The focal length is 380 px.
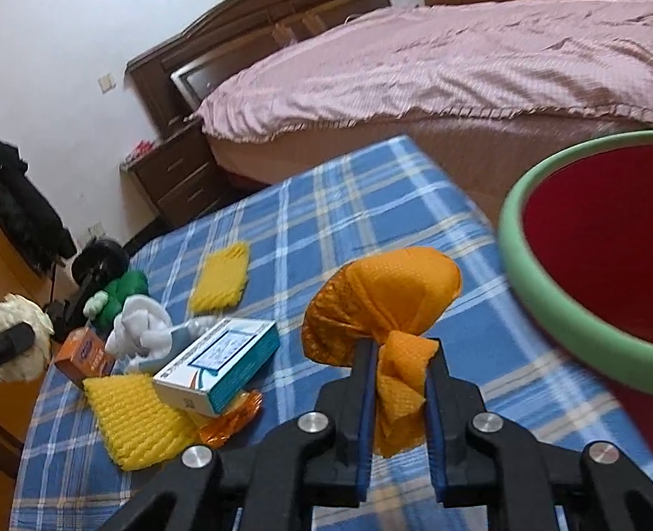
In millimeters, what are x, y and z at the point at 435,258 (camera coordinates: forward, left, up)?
(127, -37, 2)

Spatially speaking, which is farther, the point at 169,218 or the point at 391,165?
the point at 169,218

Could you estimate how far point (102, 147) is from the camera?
1795mm

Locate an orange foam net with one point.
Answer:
(380,313)

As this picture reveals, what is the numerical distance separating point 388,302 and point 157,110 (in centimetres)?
223.8

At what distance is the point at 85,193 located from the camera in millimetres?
1799

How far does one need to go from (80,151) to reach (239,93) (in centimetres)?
96.1

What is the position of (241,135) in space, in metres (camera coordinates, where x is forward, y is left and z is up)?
(1.495, 0.367, 0.528)

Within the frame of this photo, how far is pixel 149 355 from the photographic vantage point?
0.985ft

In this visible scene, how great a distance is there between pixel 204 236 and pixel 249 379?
293 millimetres

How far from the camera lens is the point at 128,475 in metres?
0.240

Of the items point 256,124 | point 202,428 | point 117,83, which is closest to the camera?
point 202,428

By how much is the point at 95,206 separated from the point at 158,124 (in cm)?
57.9

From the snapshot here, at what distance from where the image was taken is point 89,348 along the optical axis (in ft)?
1.088

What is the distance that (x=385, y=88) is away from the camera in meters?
0.946

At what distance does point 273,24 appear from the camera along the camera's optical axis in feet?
6.944

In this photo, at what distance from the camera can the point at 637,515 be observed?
0.129 ft

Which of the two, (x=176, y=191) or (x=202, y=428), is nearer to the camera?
(x=202, y=428)
